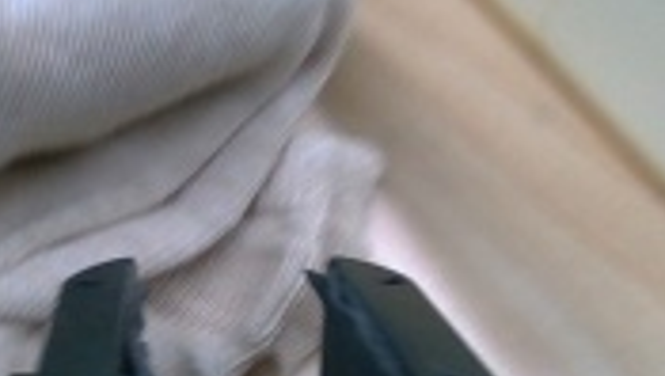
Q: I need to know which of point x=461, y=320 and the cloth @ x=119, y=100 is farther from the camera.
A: Seen from the camera, of point x=461, y=320 and the cloth @ x=119, y=100 the further one is point x=461, y=320.
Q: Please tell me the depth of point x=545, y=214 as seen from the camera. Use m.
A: From where the picture was taken, point x=545, y=214 is about 0.144 metres away.
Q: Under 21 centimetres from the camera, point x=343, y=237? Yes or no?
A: Yes
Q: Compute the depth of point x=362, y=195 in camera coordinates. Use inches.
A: Measured from the camera, point x=362, y=195 is 5.1 inches away.
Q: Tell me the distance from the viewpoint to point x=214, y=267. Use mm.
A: Looking through the camera, point x=214, y=267 is about 104 millimetres away.
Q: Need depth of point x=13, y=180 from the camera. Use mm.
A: The camera is separated from point x=13, y=180 by 94 millimetres.
